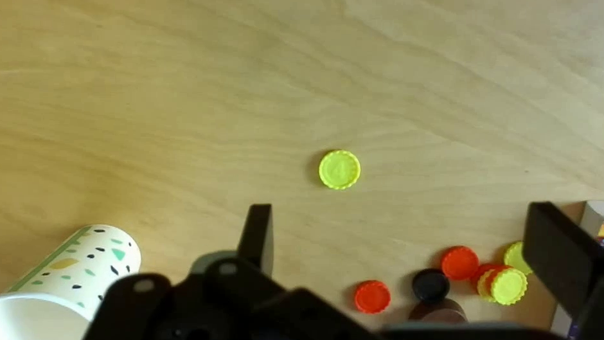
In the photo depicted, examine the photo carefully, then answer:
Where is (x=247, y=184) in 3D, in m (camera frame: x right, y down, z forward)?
(-0.043, 0.011, 0.369)

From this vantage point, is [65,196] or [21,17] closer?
[21,17]

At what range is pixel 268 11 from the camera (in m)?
0.32

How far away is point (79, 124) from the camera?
0.35 m

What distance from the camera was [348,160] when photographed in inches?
13.94

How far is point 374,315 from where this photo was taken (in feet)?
1.36

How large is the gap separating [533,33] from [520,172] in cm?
10.6

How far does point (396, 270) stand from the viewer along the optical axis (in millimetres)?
398

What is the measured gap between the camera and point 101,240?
0.36m

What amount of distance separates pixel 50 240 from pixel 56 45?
0.518 ft

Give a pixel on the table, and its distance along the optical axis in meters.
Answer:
(155, 56), 0.333 meters

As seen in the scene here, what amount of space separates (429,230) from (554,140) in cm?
11.7

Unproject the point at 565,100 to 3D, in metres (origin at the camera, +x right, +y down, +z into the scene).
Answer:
(0.195, -0.051, 0.344)

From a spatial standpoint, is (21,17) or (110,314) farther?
(21,17)

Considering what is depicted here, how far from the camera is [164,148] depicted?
1.176ft

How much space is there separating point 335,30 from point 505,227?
0.692ft

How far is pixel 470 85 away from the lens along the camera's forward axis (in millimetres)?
340

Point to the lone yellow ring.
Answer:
(340, 170)

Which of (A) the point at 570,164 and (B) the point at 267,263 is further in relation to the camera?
(A) the point at 570,164
